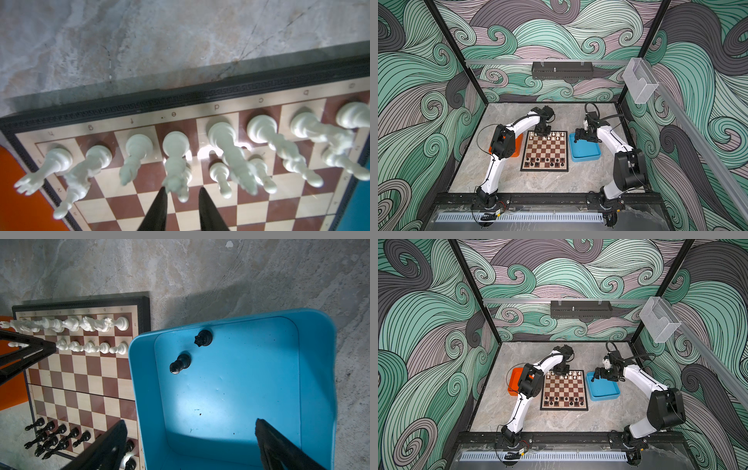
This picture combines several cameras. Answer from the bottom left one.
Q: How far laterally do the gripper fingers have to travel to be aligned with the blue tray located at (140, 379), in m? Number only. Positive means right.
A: -0.058
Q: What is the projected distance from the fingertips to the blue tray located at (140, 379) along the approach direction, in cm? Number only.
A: 6.6
